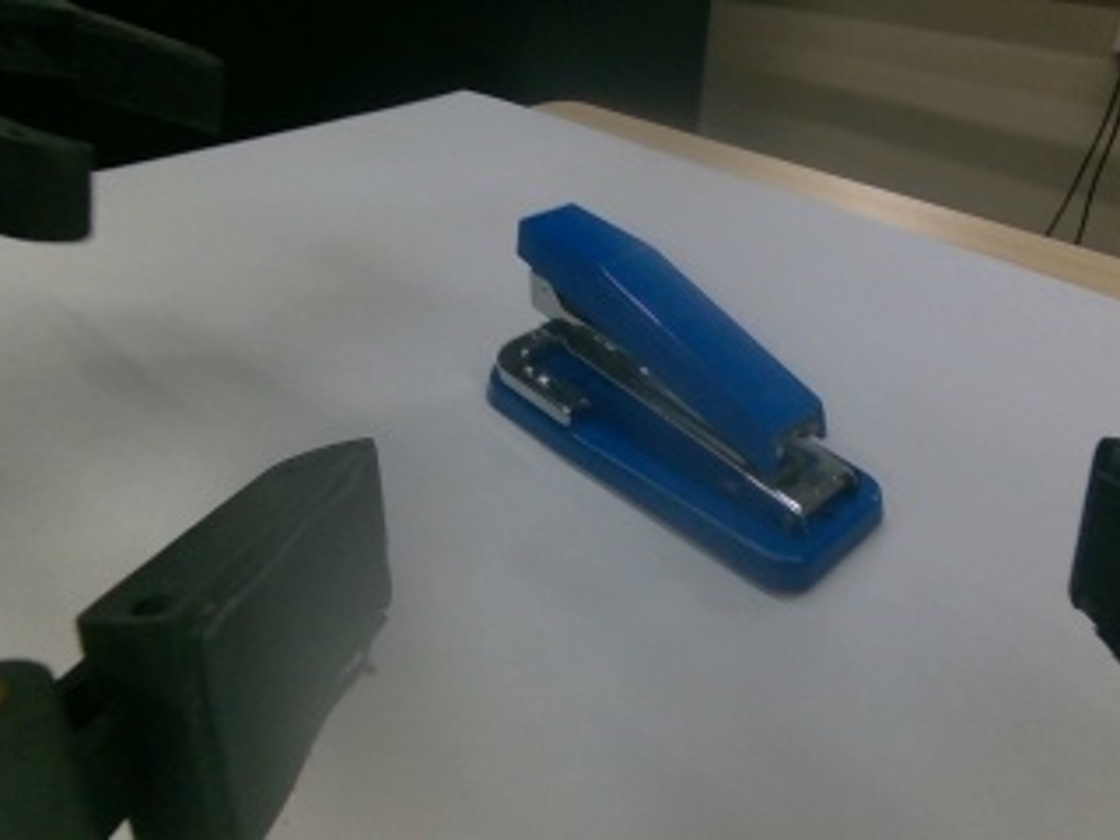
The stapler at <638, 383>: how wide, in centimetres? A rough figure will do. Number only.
6
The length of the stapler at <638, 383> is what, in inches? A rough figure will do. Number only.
5
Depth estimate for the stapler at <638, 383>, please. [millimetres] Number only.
230
